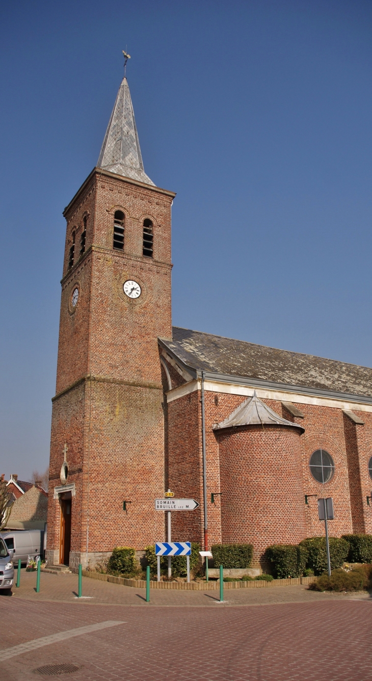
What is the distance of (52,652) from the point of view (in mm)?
8164

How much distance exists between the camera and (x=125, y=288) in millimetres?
23625

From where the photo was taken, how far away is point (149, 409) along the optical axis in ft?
72.4

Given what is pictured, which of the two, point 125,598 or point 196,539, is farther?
point 196,539

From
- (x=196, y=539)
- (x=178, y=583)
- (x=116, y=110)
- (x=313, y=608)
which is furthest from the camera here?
(x=116, y=110)

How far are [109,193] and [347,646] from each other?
69.1 ft

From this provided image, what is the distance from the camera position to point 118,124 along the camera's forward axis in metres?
29.2

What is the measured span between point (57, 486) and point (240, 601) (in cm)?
1116

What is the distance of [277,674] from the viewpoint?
6879mm

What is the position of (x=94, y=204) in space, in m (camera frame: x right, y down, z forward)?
(-4.26, -6.28, 24.31)

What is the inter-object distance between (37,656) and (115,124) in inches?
1073

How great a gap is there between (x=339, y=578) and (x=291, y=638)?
719 cm

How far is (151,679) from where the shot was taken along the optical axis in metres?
6.69

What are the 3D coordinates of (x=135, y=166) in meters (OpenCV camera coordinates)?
(-2.66, -9.18, 27.80)

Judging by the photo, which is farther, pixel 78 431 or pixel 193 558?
pixel 78 431

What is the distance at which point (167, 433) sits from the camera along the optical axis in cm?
2194

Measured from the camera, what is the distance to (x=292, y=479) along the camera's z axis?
1883cm

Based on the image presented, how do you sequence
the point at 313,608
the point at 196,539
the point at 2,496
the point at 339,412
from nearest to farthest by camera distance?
the point at 313,608 → the point at 196,539 → the point at 339,412 → the point at 2,496

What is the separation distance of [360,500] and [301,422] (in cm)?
415

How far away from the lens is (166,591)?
594 inches

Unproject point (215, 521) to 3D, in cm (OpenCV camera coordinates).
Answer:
(105, 649, 1883)

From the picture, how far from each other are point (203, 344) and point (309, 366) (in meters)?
6.74

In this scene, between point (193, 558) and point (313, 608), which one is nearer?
point (313, 608)
